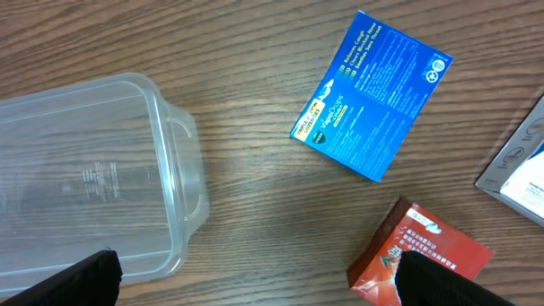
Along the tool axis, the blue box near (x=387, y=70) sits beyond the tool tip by 16.4 cm.
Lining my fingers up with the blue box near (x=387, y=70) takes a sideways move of 10.3 cm to the right.
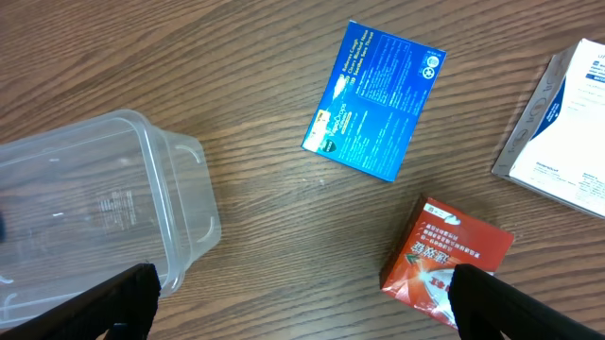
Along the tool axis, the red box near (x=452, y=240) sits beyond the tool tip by 12.3 cm.
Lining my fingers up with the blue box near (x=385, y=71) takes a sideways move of 6.8 cm to the right.
